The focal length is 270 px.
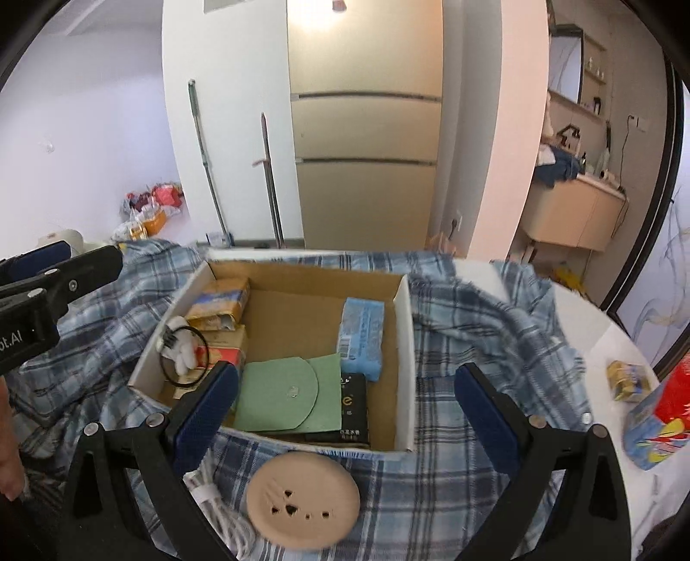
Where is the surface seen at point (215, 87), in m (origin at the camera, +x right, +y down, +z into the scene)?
(-0.718, -1.119, 1.034)

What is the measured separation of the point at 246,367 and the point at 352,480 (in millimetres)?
138

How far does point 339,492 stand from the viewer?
5.69 inches

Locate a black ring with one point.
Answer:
(179, 350)

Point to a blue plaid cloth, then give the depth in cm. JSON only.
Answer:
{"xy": [475, 328], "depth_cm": 25.8}

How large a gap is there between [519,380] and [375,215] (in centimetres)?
89.6

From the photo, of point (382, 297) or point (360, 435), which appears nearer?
point (360, 435)

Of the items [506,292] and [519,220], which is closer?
[506,292]

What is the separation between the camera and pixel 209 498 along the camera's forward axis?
0.13 m

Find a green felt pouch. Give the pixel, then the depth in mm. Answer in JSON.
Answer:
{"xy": [285, 397], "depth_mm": 198}

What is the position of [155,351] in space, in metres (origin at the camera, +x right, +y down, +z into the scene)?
(-0.185, 0.062, 0.208)

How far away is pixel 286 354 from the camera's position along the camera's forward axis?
0.25 m

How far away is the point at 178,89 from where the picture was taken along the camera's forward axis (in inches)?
39.47

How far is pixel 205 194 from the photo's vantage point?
149.8 centimetres

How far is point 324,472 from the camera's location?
0.15m

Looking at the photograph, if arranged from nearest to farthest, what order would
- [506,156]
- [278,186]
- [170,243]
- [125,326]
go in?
[125,326]
[170,243]
[506,156]
[278,186]

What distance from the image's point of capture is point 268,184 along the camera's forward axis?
1126 mm

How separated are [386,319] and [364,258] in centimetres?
11.7

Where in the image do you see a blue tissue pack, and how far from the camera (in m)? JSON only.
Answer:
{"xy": [361, 337], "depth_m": 0.238}

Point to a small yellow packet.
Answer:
[625, 380]

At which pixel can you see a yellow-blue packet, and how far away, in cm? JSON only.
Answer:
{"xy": [220, 302], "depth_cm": 25.2}

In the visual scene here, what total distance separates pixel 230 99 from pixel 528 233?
175.8 centimetres

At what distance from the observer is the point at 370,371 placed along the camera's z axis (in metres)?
0.22
